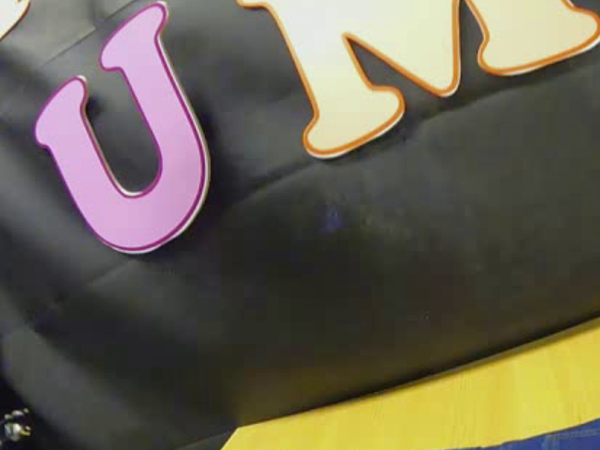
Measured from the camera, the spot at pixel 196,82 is 56cm away.
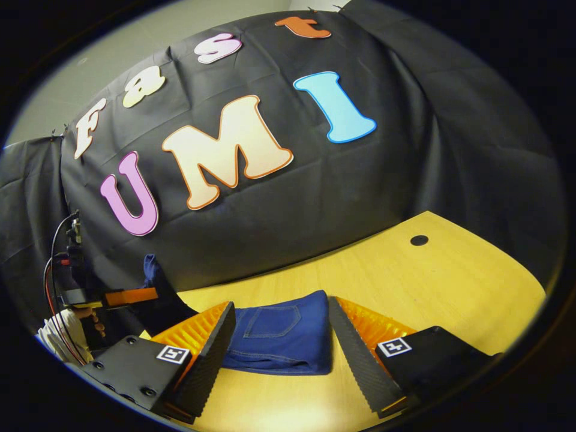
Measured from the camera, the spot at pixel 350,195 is 56cm away.
